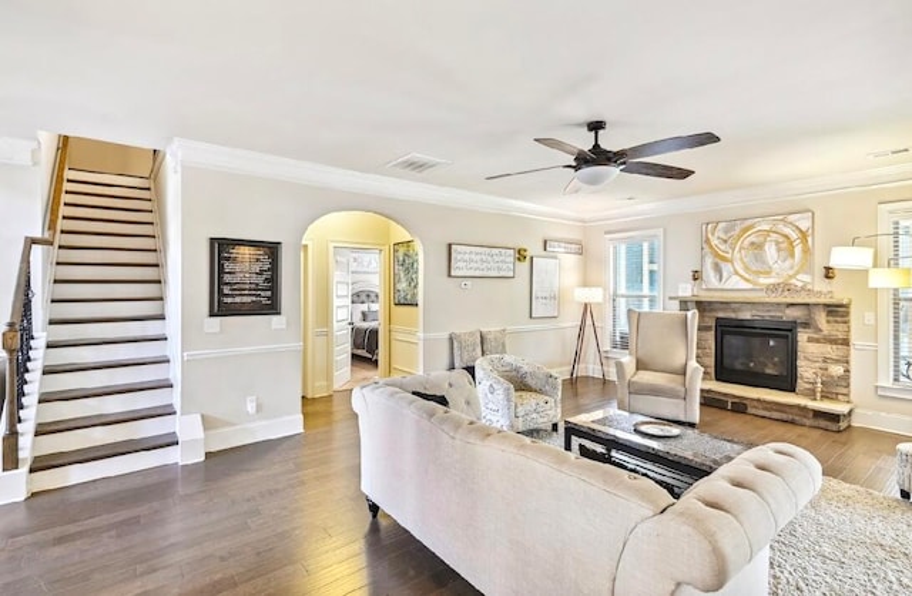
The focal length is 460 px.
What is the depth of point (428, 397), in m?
3.053
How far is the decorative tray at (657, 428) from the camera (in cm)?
334.4
